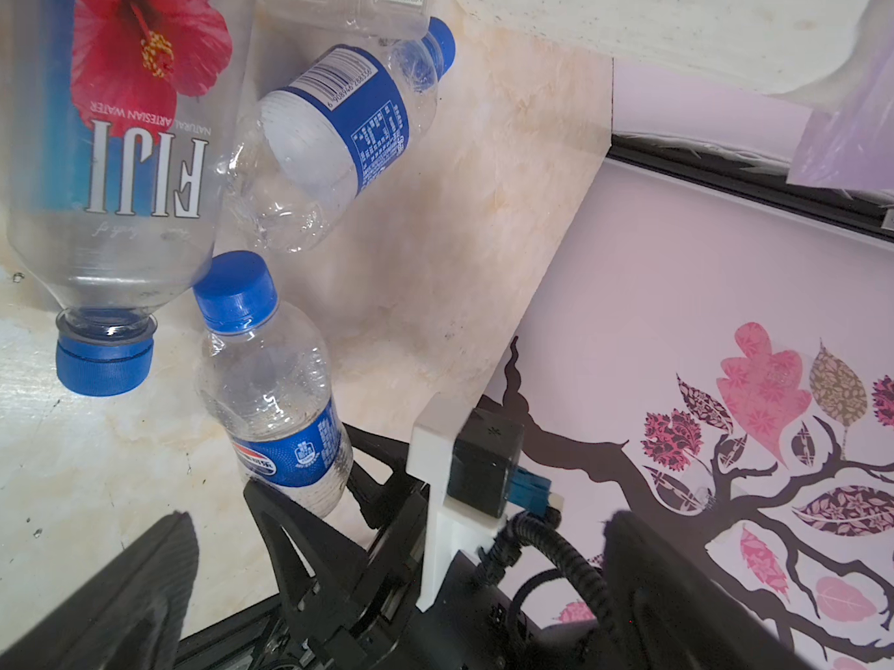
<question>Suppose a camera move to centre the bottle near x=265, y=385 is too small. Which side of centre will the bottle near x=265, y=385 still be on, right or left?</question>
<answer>left</answer>
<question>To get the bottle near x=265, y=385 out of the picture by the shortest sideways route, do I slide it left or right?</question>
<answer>left</answer>
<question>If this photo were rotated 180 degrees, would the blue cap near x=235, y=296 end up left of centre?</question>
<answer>no</answer>
